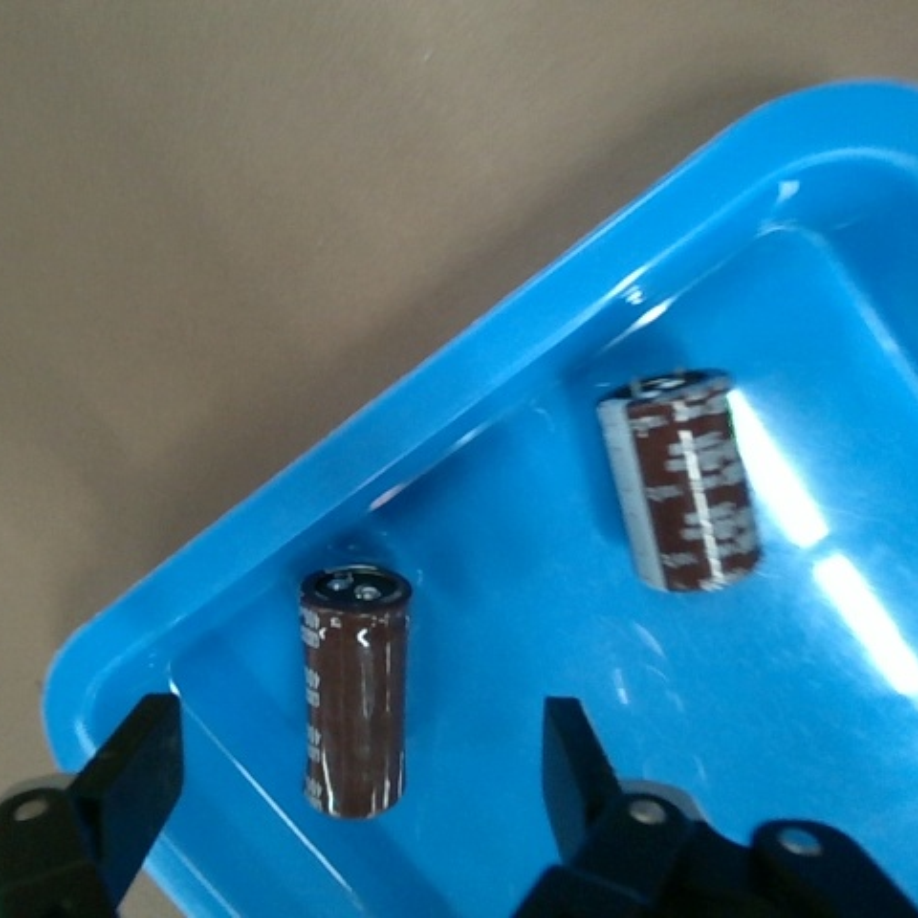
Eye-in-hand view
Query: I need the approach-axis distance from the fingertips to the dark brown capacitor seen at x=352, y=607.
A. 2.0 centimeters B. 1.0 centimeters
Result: A. 2.0 centimeters
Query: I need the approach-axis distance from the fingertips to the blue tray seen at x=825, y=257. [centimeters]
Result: 1.8 centimeters
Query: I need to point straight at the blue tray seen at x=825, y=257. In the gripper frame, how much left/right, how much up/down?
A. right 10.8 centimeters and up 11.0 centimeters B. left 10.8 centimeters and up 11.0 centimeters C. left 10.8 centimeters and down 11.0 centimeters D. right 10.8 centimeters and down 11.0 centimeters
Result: A. right 10.8 centimeters and up 11.0 centimeters
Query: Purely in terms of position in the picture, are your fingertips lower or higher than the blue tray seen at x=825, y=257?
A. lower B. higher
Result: A. lower
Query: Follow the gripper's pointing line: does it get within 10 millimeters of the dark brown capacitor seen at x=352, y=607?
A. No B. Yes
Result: A. No
